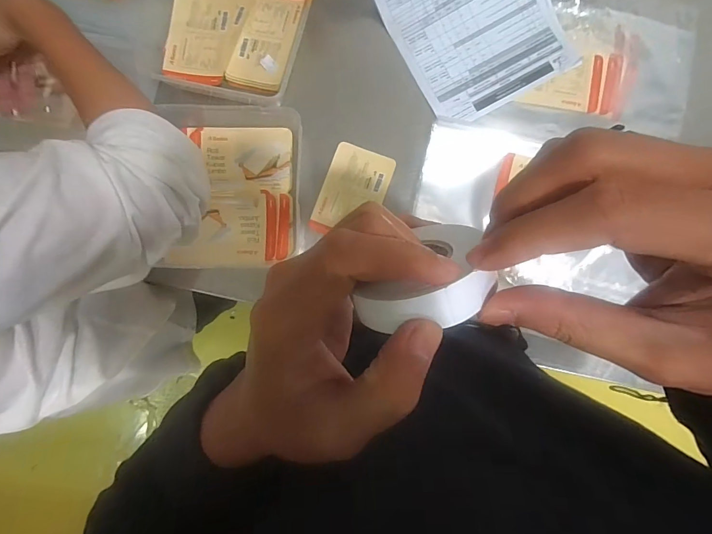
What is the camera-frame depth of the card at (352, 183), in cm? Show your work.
Edges: (355, 145), (321, 234)
Physical size across the view ≈ 13.1 cm
Size in pixels = √((355 − 321)² + (234 − 145)²) = 95 px
Focal length ≈ 380 px
Depth = focal length × physical size / size in pixels = 380 × 13.1 / 95 = 52.4 cm
